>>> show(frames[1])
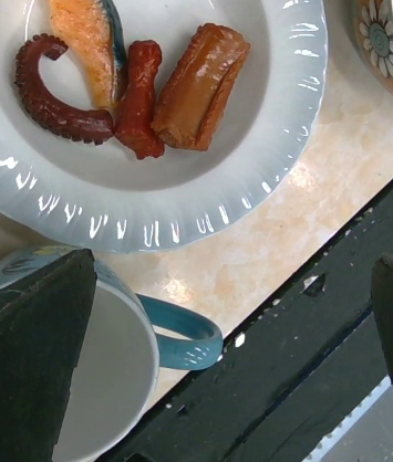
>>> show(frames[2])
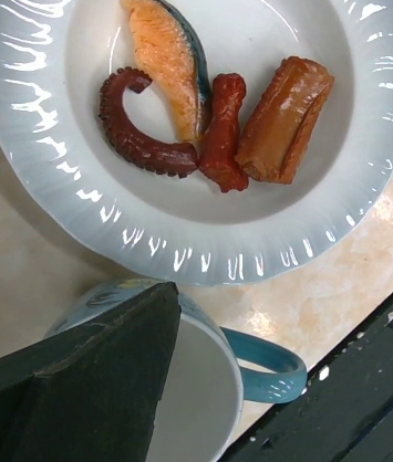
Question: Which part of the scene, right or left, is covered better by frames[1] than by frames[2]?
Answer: right

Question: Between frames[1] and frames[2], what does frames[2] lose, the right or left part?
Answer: right

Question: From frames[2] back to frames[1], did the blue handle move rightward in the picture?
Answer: no

